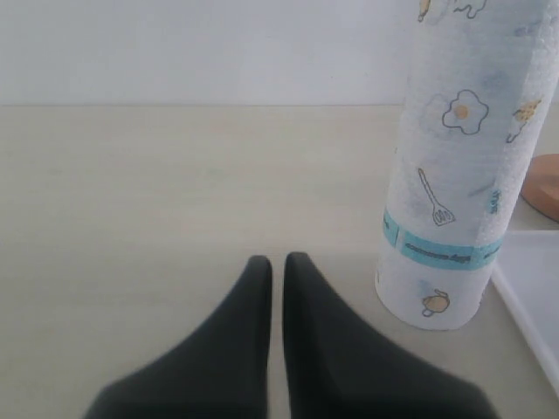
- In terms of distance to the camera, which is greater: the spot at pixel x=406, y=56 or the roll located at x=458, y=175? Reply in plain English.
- I'd go with the spot at pixel x=406, y=56.
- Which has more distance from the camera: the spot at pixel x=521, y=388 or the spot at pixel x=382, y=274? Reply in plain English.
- The spot at pixel x=382, y=274 sits farther back.
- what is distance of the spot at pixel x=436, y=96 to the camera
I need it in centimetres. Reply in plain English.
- It's 24.1 centimeters away.
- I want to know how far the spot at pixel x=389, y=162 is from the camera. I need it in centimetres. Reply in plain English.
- I'd say 52.0 centimeters.
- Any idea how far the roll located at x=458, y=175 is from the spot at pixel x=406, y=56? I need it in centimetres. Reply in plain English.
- I'd say 42.7 centimeters.
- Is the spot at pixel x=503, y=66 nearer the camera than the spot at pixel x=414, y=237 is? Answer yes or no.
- Yes
